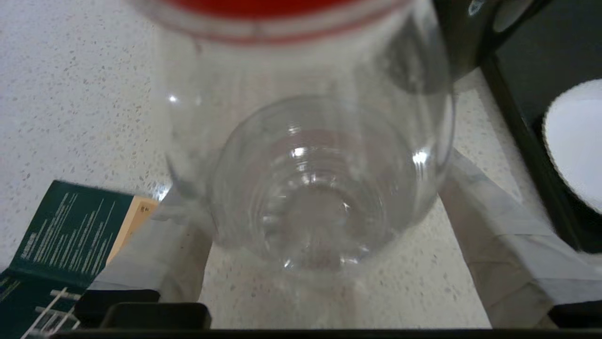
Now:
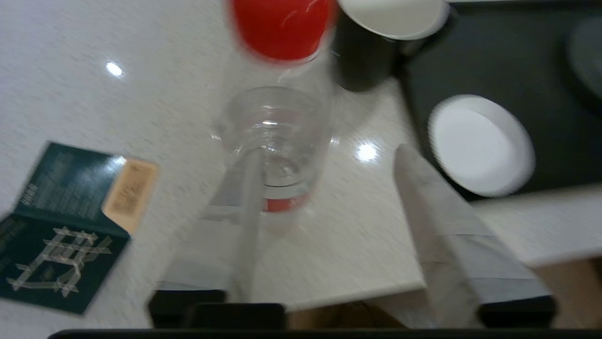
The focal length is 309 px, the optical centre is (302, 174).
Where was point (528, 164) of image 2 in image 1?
out of view
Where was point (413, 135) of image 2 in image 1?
[512, 144]
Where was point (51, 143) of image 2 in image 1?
[54, 181]
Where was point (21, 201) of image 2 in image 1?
[18, 254]
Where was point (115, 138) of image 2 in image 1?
[125, 172]
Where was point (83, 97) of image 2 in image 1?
[93, 124]
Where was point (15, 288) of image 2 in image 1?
out of view
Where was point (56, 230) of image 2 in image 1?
[54, 294]
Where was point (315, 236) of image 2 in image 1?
[380, 297]
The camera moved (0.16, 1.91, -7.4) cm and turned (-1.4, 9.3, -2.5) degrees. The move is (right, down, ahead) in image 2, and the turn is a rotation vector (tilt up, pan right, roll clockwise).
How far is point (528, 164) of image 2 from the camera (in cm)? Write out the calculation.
Match in image 1: out of view, so can't triangulate
Depth ≈ 31.8 cm
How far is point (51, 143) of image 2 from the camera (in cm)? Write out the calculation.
Match in image 1: (54, 181)
Lens distortion: small
Without the rotation = (54, 181) rotated by (1.4, -9.3, 2.5) degrees = (-42, 160)
Shift in x = -42 - 51 = -93 px
Pixels from centre = -42 - 302 = -344 px
Depth = (focal length * move right - pixels from centre * move ahead) / shift = (309 * 0.16 - (-344) * (-7.4)) / (-93) = (49.44 - 2545.6) / (-93) = -2496.16 / (-93) = 26.8 cm
